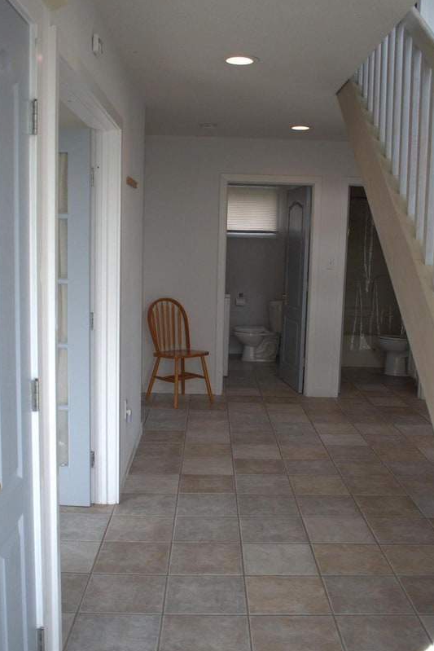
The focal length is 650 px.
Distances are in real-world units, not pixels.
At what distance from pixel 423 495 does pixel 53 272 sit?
2.92 meters

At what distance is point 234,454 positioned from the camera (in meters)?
4.71

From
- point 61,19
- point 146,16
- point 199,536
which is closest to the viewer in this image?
point 61,19

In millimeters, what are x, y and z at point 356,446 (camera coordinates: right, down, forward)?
(1066, 923, 4966)

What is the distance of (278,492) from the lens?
4.01 m

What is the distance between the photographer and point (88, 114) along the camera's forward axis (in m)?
3.06

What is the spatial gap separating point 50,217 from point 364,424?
418 centimetres

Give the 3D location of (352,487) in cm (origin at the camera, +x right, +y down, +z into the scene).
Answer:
(86, 103, 412)

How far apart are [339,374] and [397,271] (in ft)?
13.3

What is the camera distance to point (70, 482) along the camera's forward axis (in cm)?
366

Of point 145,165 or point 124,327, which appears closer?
point 124,327

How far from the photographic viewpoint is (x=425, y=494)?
4.02 m

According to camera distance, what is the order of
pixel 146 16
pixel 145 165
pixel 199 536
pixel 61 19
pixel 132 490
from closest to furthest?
pixel 61 19 → pixel 146 16 → pixel 199 536 → pixel 132 490 → pixel 145 165

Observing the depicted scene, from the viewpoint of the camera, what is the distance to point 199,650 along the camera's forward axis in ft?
7.92

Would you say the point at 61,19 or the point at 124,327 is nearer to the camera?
the point at 61,19

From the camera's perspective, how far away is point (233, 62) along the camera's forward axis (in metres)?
3.53

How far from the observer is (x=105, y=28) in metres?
2.96

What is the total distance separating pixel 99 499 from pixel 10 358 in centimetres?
222

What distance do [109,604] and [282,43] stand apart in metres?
2.69

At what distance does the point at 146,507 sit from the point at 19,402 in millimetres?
2103

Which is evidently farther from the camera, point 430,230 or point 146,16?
point 146,16

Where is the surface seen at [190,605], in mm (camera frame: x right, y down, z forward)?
(-112, 1173, 2719)

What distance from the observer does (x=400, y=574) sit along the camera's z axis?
303 cm
